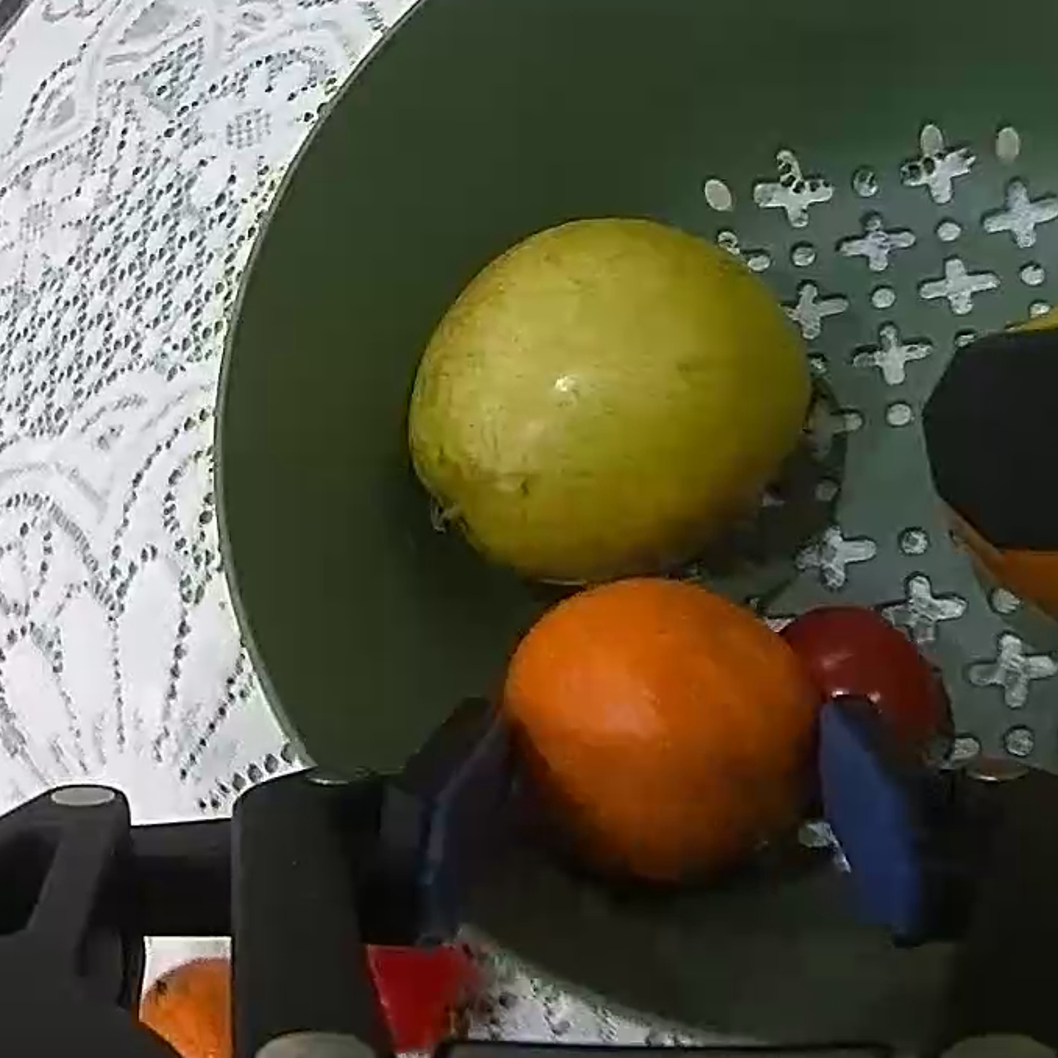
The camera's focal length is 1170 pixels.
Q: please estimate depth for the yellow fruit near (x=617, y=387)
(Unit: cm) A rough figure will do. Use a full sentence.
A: From the viewpoint of this photo, the yellow fruit near (x=617, y=387) is 18 cm away.
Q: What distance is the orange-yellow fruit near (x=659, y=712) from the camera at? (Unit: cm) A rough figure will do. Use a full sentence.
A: The camera is separated from the orange-yellow fruit near (x=659, y=712) by 14 cm.
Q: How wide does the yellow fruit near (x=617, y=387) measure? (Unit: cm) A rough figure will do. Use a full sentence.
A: Side to side, the width of the yellow fruit near (x=617, y=387) is about 6 cm.
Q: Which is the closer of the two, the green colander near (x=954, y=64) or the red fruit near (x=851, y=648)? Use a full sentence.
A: Measured from the camera, the closer of the green colander near (x=954, y=64) and the red fruit near (x=851, y=648) is the red fruit.
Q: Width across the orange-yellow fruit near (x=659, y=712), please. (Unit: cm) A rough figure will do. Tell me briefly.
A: The width of the orange-yellow fruit near (x=659, y=712) is 4 cm.
